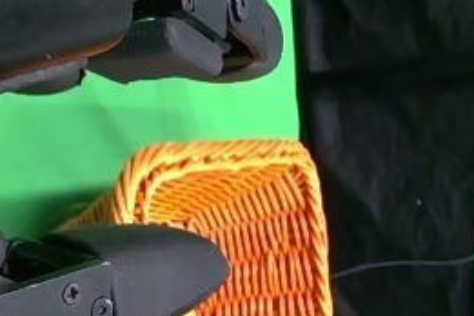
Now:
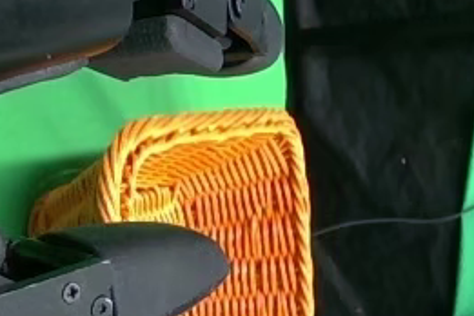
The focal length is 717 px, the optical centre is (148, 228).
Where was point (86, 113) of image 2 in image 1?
[98, 146]
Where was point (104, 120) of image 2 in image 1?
[116, 154]
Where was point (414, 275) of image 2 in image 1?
out of view
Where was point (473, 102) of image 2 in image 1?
out of view
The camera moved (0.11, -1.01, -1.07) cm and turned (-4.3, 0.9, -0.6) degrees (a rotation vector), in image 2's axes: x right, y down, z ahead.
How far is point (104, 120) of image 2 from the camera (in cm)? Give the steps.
Match in image 1: (116, 154)
Lens distortion: small
With the camera's turn undone = (116, 154) rotated by (4.3, -0.9, 0.6) degrees = (105, 99)
Disparity in y = 99 - 120 = -21 px
Pixels from centre = 99 - 228 = -129 px
Depth = (focal length × move down - pixels from centre × move ahead) / disparity = (717 × (-1.01) - (-129) × (-1.07)) / (-21) = (-724.17 - 138.03) / (-21) = -862.2 / (-21) = 41.1 cm
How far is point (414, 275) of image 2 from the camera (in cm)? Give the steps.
Match in image 1: out of view, so can't triangulate
Depth by eye ≈ 94.1 cm
